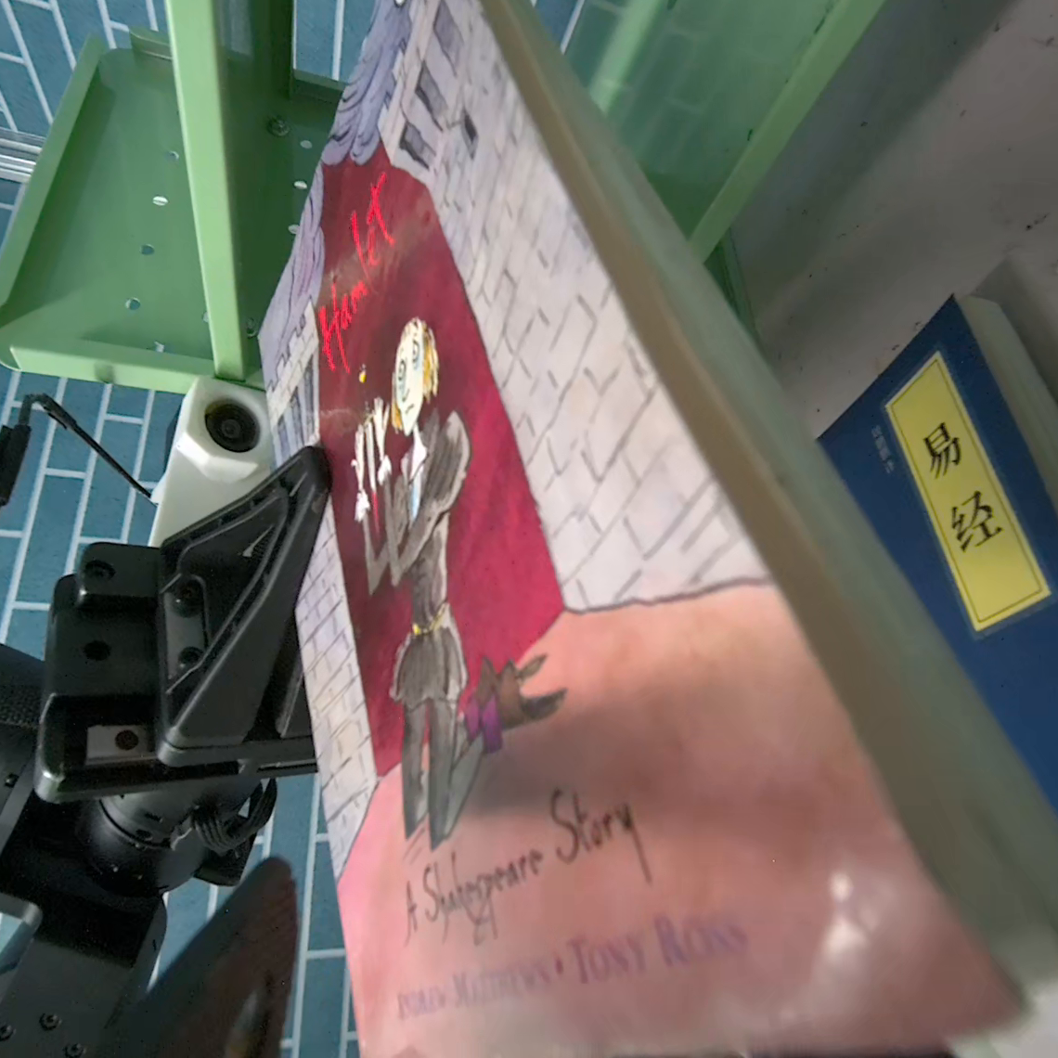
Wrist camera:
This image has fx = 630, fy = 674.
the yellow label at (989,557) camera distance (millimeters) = 210
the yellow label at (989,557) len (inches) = 3.5
